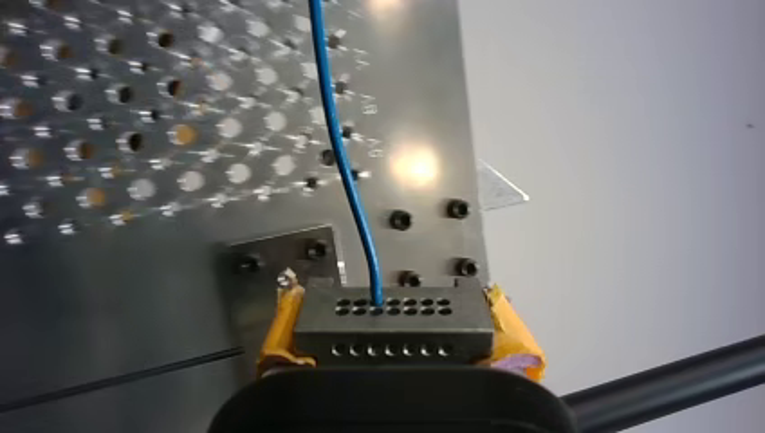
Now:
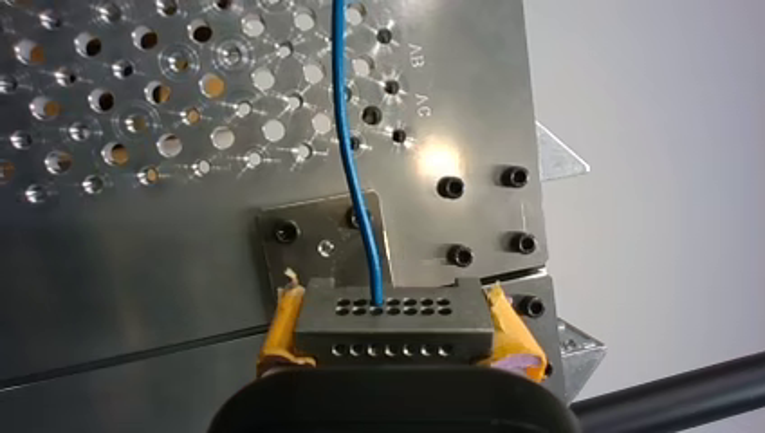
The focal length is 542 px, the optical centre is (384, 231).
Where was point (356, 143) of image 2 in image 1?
[315, 182]
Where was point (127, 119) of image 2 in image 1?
[102, 167]
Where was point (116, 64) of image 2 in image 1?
[94, 116]
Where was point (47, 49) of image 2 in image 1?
[32, 105]
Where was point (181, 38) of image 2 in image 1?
[155, 93]
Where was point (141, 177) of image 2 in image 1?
[116, 218]
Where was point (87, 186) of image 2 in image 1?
[64, 228]
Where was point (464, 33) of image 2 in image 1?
[409, 84]
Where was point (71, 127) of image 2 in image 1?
[51, 175]
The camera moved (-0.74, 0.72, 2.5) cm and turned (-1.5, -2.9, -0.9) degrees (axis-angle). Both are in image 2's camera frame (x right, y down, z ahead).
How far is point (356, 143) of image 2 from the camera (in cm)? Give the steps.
In image 1: (315, 182)
Lens distortion: small
With the camera's turn undone = (315, 182) rotated by (1.5, 2.9, 0.9) degrees = (343, 167)
Disparity in y = 167 - 143 = 24 px
Pixels from centre = 167 - 231 = -64 px
Depth = (focal length * move down - pixels from centre * move ahead) / disparity = (542 * 0.72 - (-64) * 2.5) / 24 = (390.24 - (-160)) / 24 = 550.24 / 24 = 22.9 cm
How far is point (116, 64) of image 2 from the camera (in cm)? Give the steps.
In image 1: (94, 116)
Lens distortion: small
With the camera's turn undone = (94, 116) rotated by (1.5, 2.9, 0.9) degrees = (129, 100)
Disparity in y = 100 - 64 = 36 px
Pixels from centre = 100 - 231 = -131 px
Depth = (focal length * move down - pixels from centre * move ahead) / disparity = (542 * 0.72 - (-131) * 2.5) / 36 = (390.24 - (-327.5)) / 36 = 717.74 / 36 = 19.9 cm
